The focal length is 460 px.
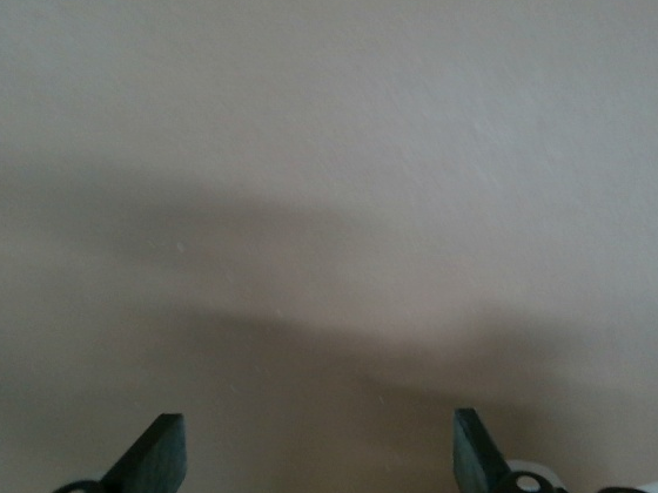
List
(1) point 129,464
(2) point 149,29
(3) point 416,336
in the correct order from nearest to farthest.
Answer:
(1) point 129,464 < (2) point 149,29 < (3) point 416,336

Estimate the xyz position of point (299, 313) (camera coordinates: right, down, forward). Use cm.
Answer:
(-1.6, 3.7, 25.0)

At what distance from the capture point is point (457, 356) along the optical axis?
25.6cm

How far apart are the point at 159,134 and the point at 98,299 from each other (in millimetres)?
94

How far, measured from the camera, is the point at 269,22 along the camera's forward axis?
222mm

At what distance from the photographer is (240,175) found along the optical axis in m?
0.236

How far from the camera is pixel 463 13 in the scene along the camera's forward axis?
0.222 metres

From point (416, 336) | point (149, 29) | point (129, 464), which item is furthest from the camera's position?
point (416, 336)

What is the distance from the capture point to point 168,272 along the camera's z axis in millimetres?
244

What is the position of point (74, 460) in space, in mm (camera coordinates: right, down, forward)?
(-145, 123, 264)

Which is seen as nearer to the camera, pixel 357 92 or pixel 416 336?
pixel 357 92

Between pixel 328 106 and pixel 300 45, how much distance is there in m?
0.032

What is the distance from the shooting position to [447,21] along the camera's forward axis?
22.3 cm

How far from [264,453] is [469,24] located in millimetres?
259

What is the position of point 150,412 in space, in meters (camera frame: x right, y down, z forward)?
(-0.100, 0.094, 0.259)

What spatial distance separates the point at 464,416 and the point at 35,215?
226mm

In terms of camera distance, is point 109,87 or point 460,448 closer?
point 460,448

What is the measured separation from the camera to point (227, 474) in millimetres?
267

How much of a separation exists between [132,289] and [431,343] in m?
0.166

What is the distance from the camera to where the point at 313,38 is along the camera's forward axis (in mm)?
224

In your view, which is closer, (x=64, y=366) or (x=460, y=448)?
(x=460, y=448)

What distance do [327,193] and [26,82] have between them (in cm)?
15.4

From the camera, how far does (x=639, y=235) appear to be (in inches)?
9.61
